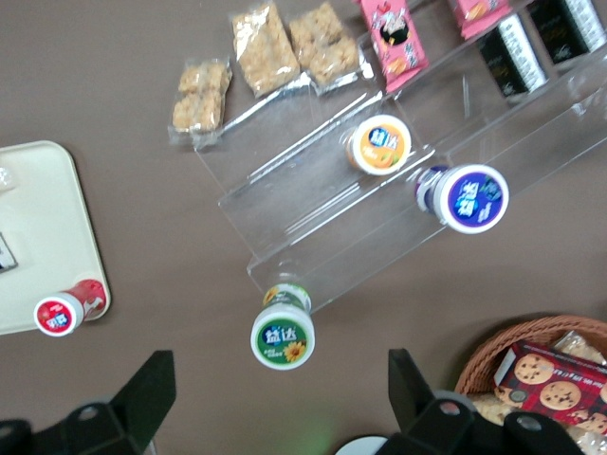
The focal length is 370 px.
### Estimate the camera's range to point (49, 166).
514 mm.

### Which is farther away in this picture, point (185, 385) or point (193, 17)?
Point (185, 385).

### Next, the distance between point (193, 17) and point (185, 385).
539 mm.

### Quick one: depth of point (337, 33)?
445 mm.

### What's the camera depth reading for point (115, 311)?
554 mm.

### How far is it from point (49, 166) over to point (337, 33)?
435 mm.

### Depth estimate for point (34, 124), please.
507 mm.

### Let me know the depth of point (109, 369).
571 mm.

